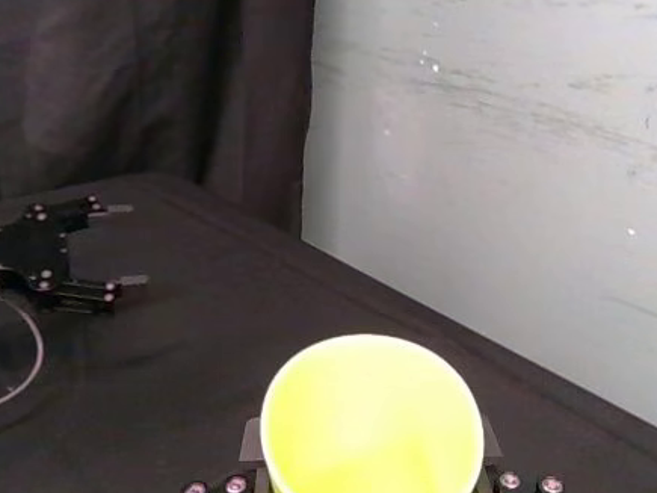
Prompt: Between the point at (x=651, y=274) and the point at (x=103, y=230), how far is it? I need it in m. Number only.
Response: 0.652

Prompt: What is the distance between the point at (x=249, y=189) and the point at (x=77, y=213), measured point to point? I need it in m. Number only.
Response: 0.523

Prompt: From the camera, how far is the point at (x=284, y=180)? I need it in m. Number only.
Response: 0.978

